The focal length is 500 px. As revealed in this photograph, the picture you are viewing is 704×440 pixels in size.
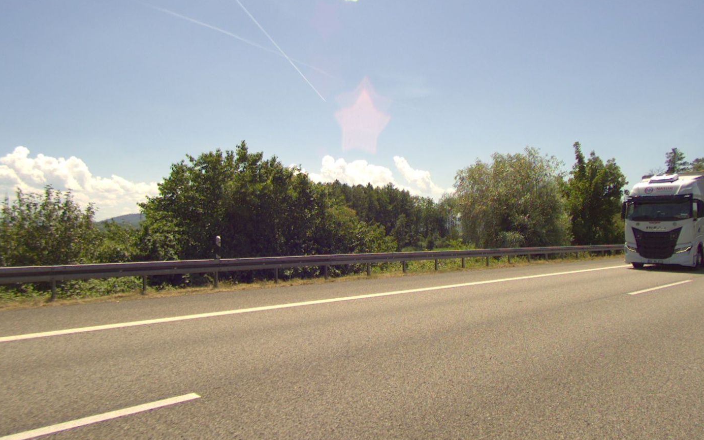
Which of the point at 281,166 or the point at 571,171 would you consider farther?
the point at 571,171

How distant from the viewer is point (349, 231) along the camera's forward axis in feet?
65.1

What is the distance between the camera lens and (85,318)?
8099mm

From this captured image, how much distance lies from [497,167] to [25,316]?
1137 inches

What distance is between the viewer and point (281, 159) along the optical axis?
1890cm

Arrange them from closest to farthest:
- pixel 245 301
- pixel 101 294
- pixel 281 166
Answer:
pixel 245 301, pixel 101 294, pixel 281 166

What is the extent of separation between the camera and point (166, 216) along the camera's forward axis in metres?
16.1

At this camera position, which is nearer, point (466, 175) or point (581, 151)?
point (466, 175)

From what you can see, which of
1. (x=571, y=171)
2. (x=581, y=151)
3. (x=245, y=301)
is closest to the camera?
(x=245, y=301)

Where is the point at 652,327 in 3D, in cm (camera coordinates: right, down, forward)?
(462, 160, 809)

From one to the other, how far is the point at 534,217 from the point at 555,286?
18.8 m

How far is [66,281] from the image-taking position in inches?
495

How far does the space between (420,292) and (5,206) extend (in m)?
11.1

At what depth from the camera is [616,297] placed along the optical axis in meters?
11.5

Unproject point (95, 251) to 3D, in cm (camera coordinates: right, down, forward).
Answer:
(-713, 83, 1353)

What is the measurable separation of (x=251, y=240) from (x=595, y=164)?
107 feet

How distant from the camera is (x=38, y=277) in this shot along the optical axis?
9855 millimetres

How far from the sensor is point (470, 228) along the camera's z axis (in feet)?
109

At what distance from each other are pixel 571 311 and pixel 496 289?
3.35 metres

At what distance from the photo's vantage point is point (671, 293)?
12709 millimetres

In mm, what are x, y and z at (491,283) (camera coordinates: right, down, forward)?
(3952, 1739, 14620)

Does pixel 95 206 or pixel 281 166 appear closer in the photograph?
pixel 95 206

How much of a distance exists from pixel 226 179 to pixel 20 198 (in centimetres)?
589
